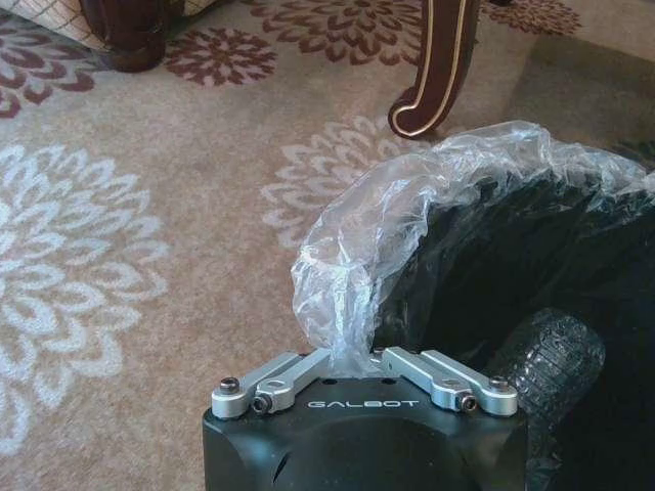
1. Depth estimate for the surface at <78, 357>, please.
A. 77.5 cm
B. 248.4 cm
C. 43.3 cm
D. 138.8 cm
C
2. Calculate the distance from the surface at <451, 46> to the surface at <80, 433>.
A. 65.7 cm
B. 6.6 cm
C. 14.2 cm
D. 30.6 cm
A
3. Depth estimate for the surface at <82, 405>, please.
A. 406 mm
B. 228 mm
A
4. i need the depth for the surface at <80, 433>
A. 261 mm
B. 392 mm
B
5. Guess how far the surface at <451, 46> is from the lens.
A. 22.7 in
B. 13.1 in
A
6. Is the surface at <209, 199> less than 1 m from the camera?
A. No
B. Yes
B
